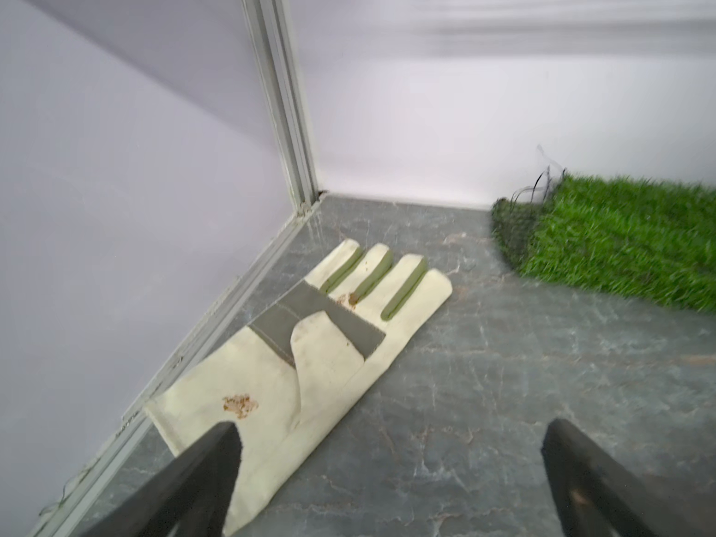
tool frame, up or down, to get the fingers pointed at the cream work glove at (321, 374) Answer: down
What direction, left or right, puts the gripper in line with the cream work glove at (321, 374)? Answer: left
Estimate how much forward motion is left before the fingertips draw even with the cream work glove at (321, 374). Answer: ~126 mm
